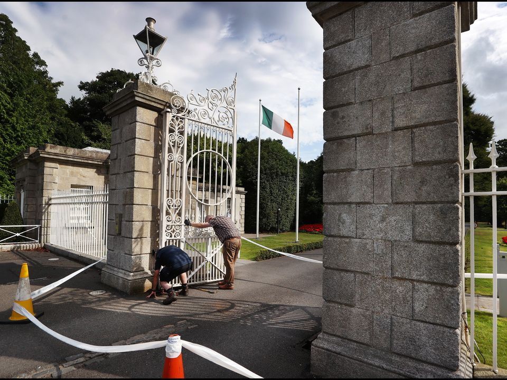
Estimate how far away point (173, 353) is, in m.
2.410
